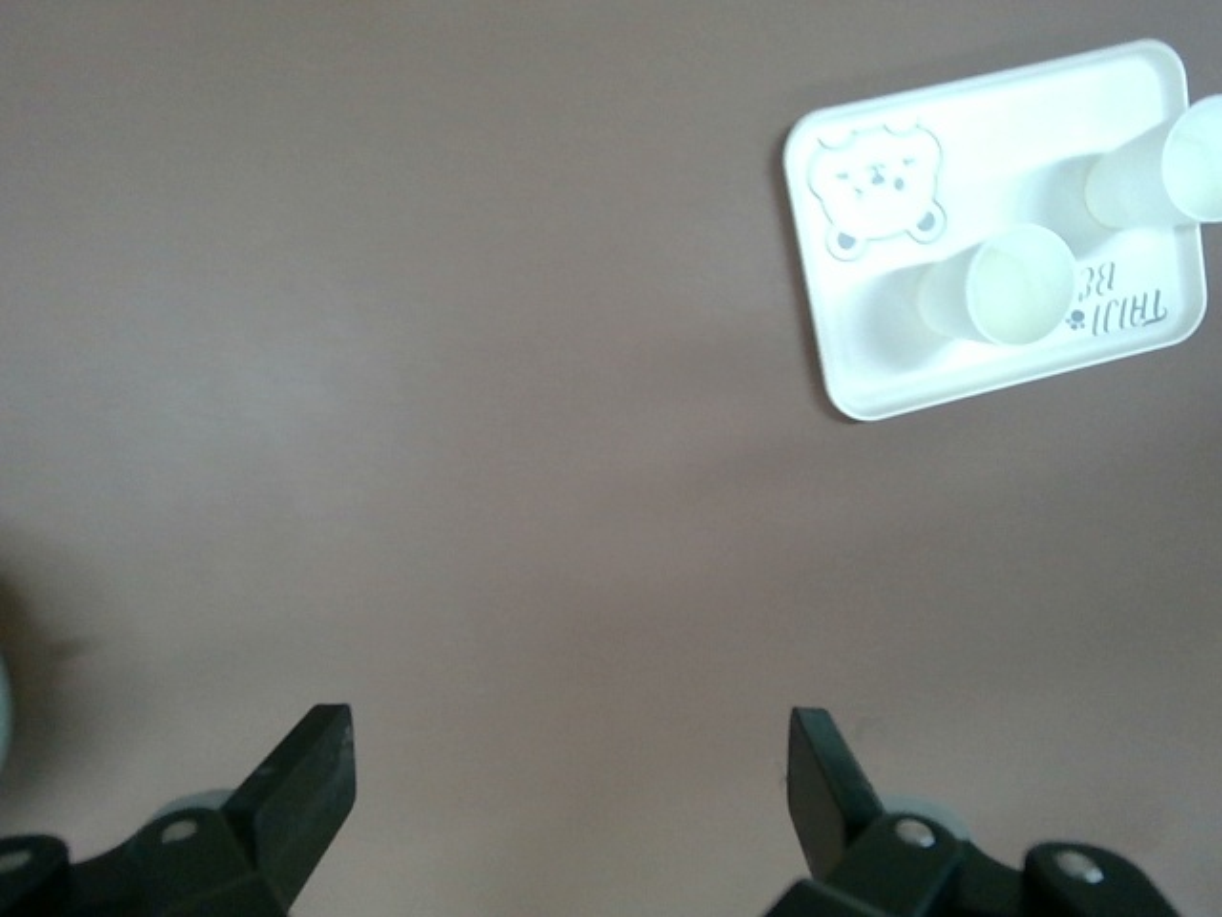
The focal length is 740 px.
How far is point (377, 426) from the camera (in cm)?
52.0
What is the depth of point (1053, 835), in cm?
62.6
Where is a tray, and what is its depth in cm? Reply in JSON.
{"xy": [902, 180], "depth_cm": 53.5}
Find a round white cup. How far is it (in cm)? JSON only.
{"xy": [1003, 291], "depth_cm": 50.2}
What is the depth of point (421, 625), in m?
0.54
